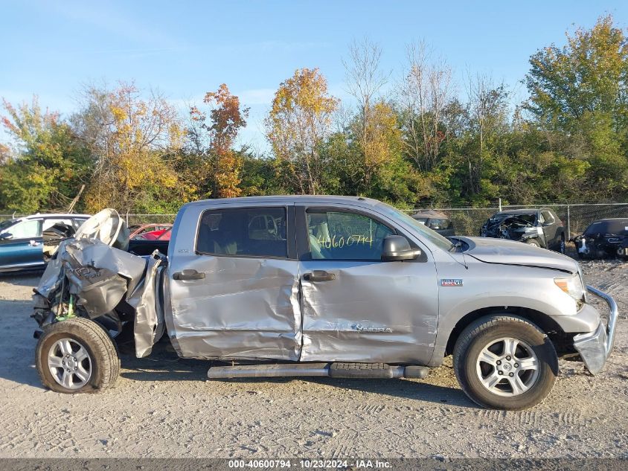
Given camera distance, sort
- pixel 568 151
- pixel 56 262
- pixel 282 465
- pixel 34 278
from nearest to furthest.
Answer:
pixel 282 465
pixel 56 262
pixel 34 278
pixel 568 151

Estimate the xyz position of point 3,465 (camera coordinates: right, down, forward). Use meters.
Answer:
(-2.24, 1.66, 3.69)

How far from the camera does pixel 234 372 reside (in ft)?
15.5

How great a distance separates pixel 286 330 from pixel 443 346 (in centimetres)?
141

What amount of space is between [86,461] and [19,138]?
31305 mm

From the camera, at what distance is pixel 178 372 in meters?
5.68

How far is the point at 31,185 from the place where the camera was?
2869 cm

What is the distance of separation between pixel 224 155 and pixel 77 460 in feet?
90.2

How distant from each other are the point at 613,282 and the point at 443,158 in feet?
69.2

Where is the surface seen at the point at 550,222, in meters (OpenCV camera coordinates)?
(7.44, -0.42, 16.18)

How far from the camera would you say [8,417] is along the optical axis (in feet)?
15.0

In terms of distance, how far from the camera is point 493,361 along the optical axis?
14.6ft

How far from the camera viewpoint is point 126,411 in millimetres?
4659

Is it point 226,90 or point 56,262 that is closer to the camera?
point 56,262

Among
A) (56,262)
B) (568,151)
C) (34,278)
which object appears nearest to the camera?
(56,262)

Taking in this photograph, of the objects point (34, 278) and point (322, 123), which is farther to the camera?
point (322, 123)

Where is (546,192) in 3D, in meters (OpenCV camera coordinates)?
(12.53, -2.33, 27.68)

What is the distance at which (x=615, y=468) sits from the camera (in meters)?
3.43

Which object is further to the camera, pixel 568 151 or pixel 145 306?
pixel 568 151

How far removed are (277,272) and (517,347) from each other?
2.21 metres

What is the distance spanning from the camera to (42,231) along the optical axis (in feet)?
44.2

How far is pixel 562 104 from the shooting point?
96.9 ft

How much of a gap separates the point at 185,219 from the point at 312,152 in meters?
25.0
